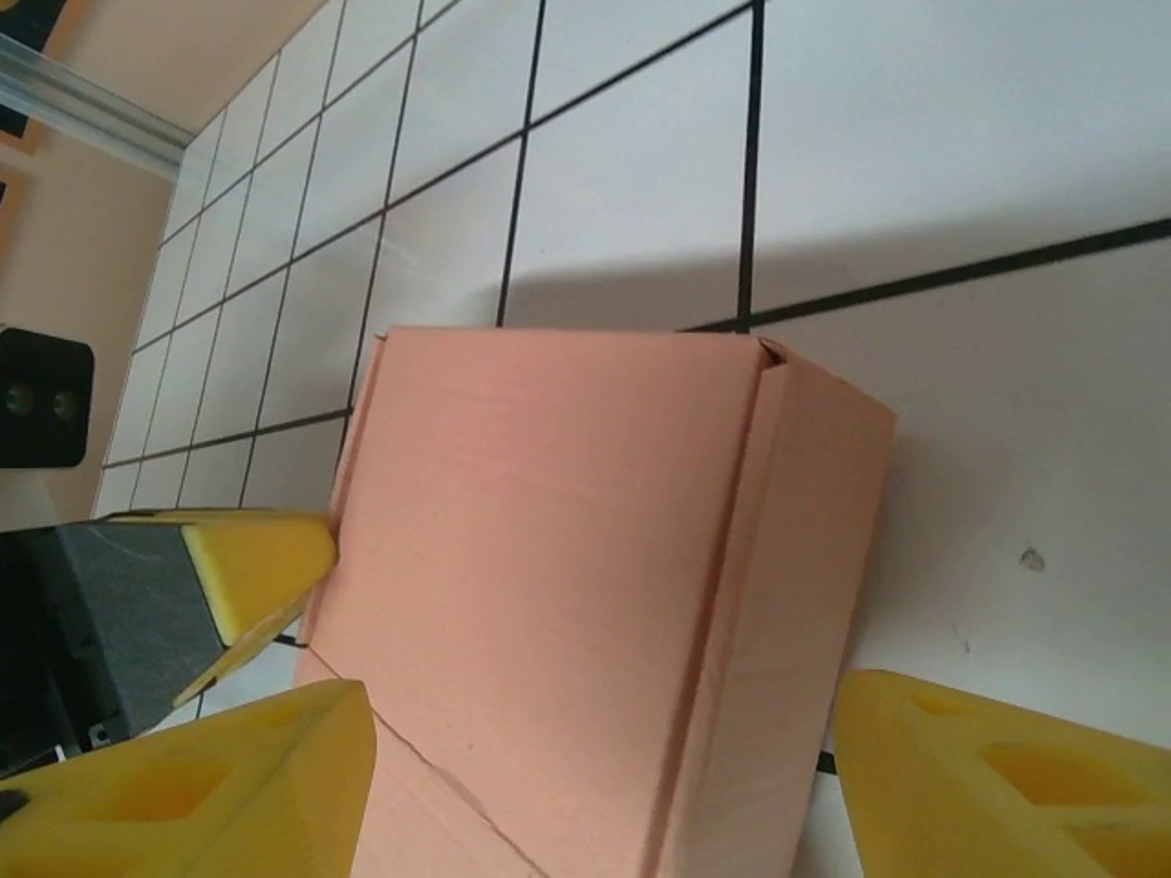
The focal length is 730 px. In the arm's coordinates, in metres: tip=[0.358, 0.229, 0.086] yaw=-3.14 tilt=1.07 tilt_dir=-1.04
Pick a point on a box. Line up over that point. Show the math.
Box: pixel (588, 599)
Going straight down, the gripper lands at: (713, 716)
Error right in the picture ≈ -0.024 m
Error up in the picture ≈ 0.021 m
Picture right, in the arm's axes = (cos(yaw), sin(yaw)) = (cos(-3.14), sin(-3.14)) = (-1.000, -0.002)
Picture up, in the arm's axes = (-sin(yaw), cos(yaw)) = (0.002, -1.000)
Move = error right × picture right + error up × picture up = -0.024 × (-1.000, -0.002) + 0.021 × (0.002, -1.000) = (0.024, -0.021) m
Target = tip + move = (0.358, 0.229) + (0.024, -0.021) = (0.382, 0.208) m
Length of the move = √(0.024² + (-0.021)²) = 0.032 m
Lined up before the move (within 0.02 m)? 0.032 ≥ 0.02, so no
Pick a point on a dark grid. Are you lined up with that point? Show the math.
Dark grid: pixel (1157, 229)
Going straight down, the gripper lands at: (713, 716)
Error right in the picture ≈ 0.070 m
Error up in the picture ≈ 0.079 m
Picture right, in the arm's axes = (cos(yaw), sin(yaw)) = (cos(-3.14), sin(-3.14)) = (-1.000, -0.002)
Picture up, in the arm's axes = (-sin(yaw), cos(yaw)) = (0.002, -1.000)
Move = error right × picture right + error up × picture up = 0.070 × (-1.000, -0.002) + 0.079 × (0.002, -1.000) = (-0.070, -0.079) m
Target = tip + move = (0.358, 0.229) + (-0.070, -0.079) = (0.288, 0.150) m
Length of the move = √((-0.070)² + (-0.079)²) = 0.106 m
Lined up (within 0.02 m)? 0.106 ≥ 0.02, so no
